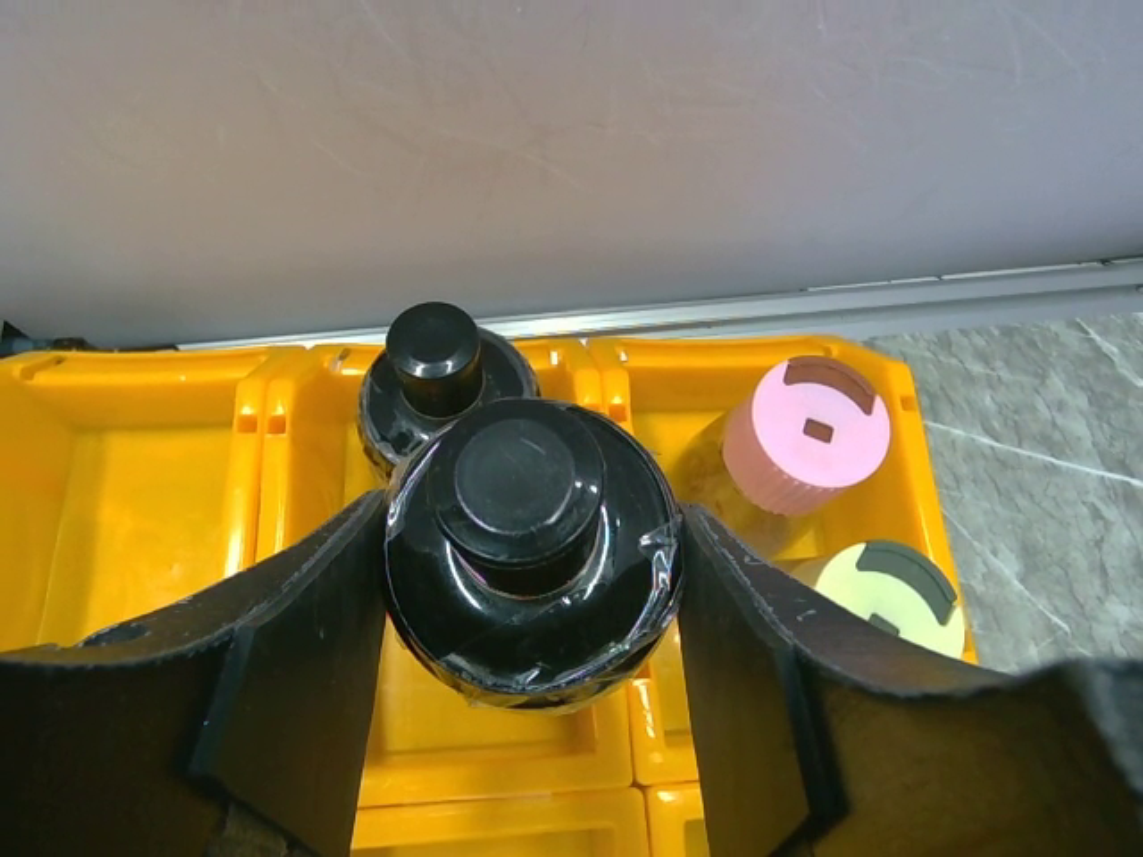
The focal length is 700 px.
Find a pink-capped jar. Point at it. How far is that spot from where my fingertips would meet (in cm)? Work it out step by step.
Where the fingertips would meet: at (541, 516), depth ≈ 14.9 cm
Pink-capped jar: at (808, 438), depth ≈ 22.2 cm
Ahead = object depth - fingertip depth = 22.2 - 14.9 = 7.3 cm
Right of the fingertips ≈ 8.2 cm
Down from the fingertips ≈ -1.6 cm
Distance = sqrt(ahead^2 + right^2 + down^2) = sqrt(7.3^2 + 8.2^2 + (-1.6)^2) = 11.1 cm
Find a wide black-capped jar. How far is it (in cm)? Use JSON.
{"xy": [533, 563], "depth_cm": 11.1}
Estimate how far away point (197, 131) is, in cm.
25.3
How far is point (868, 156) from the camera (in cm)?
31.1
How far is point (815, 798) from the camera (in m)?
0.065
